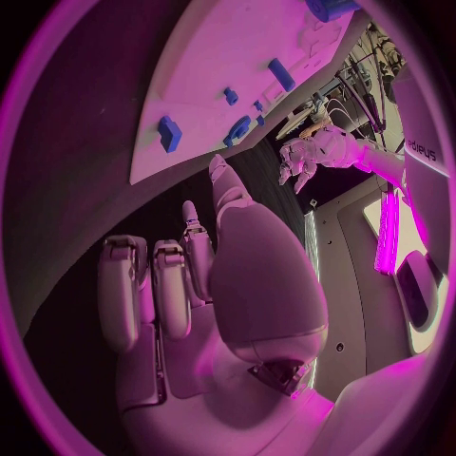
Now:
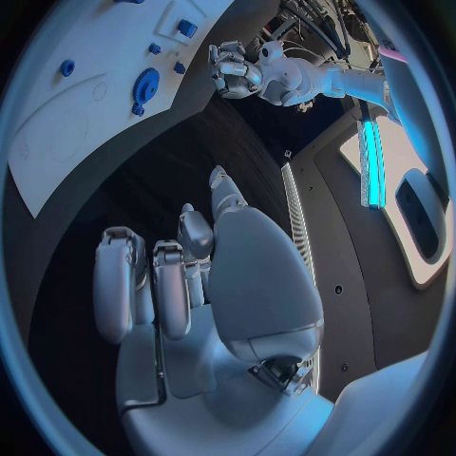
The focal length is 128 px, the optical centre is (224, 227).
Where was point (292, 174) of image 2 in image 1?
[314, 224]
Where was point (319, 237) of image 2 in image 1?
[330, 292]
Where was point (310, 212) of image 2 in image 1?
[325, 265]
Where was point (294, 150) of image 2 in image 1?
[319, 201]
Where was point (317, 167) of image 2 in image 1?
[339, 223]
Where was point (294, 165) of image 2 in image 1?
[317, 216]
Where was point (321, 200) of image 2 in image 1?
[338, 256]
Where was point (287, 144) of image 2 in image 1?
[314, 194]
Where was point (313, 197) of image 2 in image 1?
[330, 251]
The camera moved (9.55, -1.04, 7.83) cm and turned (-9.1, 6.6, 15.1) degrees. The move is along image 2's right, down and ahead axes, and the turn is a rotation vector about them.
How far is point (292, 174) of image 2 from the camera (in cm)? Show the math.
In image 1: (314, 224)
Lens distortion: too large to triangulate
Depth by eye ≈ 231.2 cm
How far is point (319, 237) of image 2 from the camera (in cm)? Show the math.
In image 1: (330, 292)
Lens distortion: too large to triangulate
Depth by eye ≈ 139.5 cm
